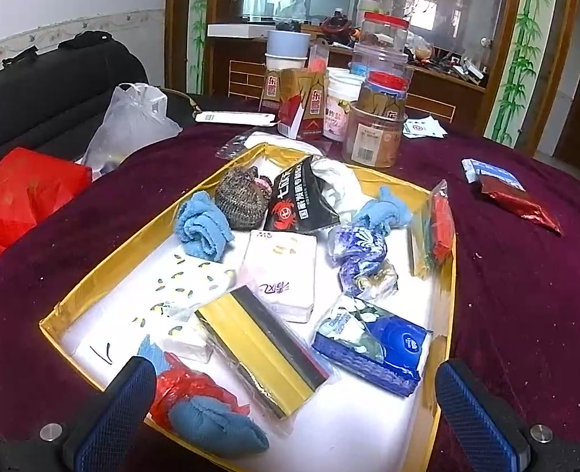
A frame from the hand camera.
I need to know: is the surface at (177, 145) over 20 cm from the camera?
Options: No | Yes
Yes
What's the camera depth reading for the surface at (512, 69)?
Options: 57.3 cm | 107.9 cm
107.9 cm
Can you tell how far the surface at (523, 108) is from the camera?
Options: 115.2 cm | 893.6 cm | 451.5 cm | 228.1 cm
115.2 cm
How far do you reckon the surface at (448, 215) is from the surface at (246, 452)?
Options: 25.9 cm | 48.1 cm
25.9 cm
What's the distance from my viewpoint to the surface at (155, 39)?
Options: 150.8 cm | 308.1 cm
150.8 cm
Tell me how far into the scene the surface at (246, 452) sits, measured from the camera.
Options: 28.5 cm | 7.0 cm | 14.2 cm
14.2 cm
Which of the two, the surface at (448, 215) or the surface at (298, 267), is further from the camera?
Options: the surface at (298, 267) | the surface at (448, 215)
the surface at (448, 215)
